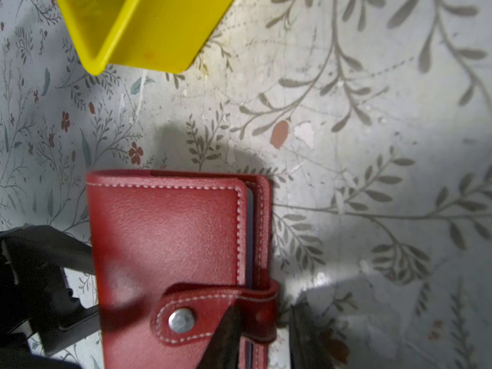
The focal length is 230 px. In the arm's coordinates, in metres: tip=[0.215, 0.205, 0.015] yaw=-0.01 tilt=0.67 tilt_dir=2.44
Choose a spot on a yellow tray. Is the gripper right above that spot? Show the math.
Yellow tray: pixel (146, 21)
Going straight down, the gripper lands at: (269, 319)
Error right in the image: about -0.031 m
Error up in the image: about 0.104 m
Image right, in the arm's axes = (cos(yaw), sin(yaw)) = (cos(-0.01), sin(-0.01)) = (1.000, -0.010)
Image up, in the arm's axes = (-sin(yaw), cos(yaw)) = (0.010, 1.000)
Move = error right * image right + error up * image up = -0.031 * (1.000, -0.010) + 0.104 * (0.010, 1.000) = (-0.030, 0.104) m
Target = tip + move = (0.215, 0.205) + (-0.030, 0.104) = (0.185, 0.309) m
Distance to move = sqrt((-0.030)^2 + 0.104^2) = 0.108 m
Lined up (within 0.02 m)? 0.108 >= 0.02, so no
